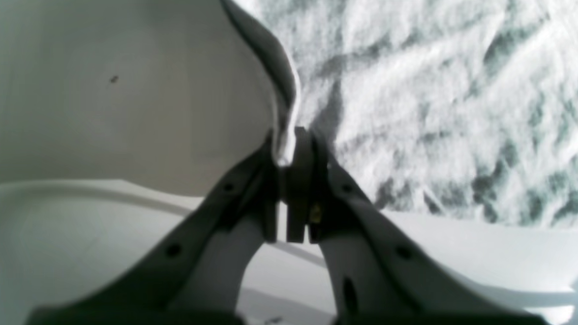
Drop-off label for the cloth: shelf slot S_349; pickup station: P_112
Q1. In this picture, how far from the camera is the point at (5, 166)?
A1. 9.9 cm

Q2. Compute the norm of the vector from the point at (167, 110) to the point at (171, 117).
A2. 0.3 cm

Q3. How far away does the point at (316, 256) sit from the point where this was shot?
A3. 12.0 cm

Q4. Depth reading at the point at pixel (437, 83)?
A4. 13.8 cm

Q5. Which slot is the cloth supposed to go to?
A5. Shelf slot S_349

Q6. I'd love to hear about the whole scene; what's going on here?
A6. A black gripper reaches in from the bottom of the view and has hold of a grey piece of fabric. The cloth looks smooth and shaded on the left, and mottled and wrinkled on the right. Around it is a plain white surface with soft shadows.

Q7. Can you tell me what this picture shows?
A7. It shows a close-up of black gripper fingers holding a piece of grey cloth by a fold, with a pale surface around it.

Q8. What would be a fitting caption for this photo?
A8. A dark gripper pinches a fold of grey fabric above a white surface.

